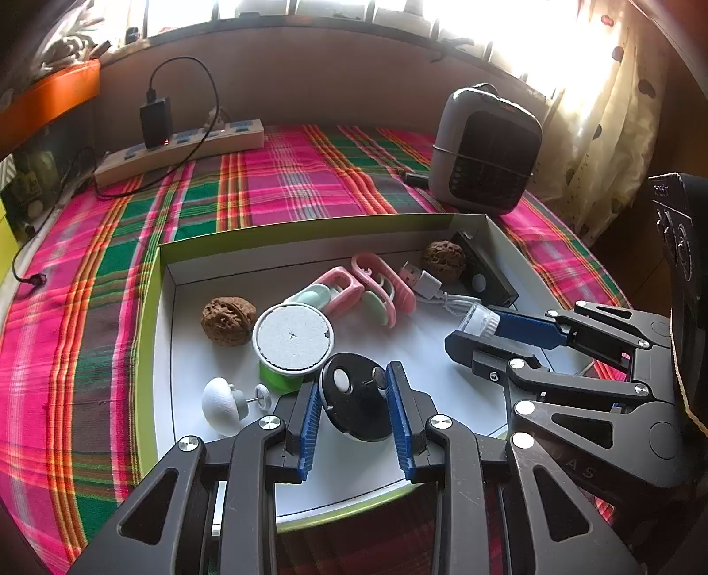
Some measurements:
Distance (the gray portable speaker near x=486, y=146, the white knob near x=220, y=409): 11 inches
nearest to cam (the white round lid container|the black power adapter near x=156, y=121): the white round lid container
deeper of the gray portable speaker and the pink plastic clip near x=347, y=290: the gray portable speaker
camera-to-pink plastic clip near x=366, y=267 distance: 7 inches
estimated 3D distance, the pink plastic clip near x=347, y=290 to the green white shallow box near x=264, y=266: 2 inches
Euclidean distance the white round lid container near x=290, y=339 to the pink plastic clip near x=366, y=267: 3 inches
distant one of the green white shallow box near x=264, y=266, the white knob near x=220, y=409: the green white shallow box
